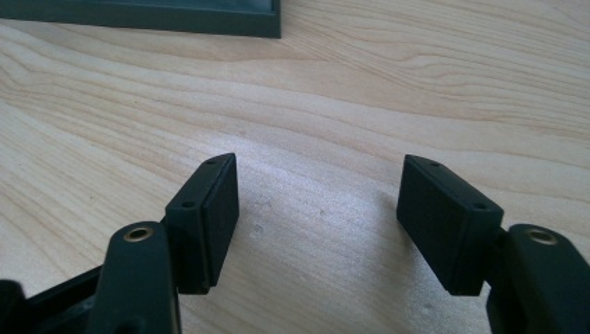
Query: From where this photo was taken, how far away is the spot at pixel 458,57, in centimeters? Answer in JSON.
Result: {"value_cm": 14.7}
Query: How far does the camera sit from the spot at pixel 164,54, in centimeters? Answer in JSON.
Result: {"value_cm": 14.5}
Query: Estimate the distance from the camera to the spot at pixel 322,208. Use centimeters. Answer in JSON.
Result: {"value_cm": 10.9}
